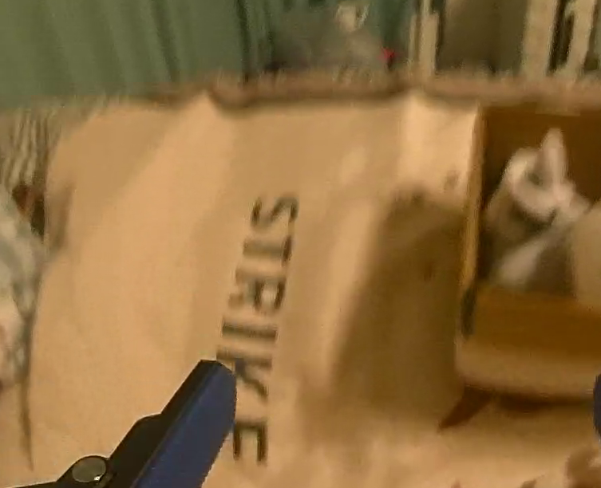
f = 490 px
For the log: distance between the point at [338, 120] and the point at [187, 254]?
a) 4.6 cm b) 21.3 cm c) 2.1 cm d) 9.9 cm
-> b
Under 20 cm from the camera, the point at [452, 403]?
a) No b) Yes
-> a
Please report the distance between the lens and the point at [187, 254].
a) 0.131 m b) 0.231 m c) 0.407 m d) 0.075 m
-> c
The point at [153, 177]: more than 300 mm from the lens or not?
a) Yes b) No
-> a
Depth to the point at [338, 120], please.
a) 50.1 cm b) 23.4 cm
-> a
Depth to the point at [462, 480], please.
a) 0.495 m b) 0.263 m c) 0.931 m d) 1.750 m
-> b
